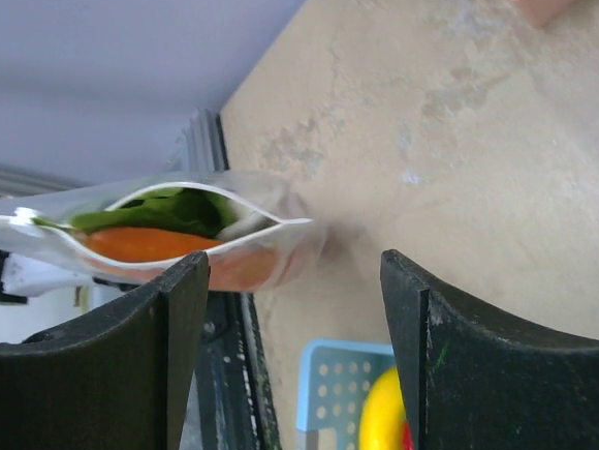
* **fingertips → the blue basket near <339, 370>:** 19 centimetres
* **fingertips → the food near <383, 415>:** 20 centimetres
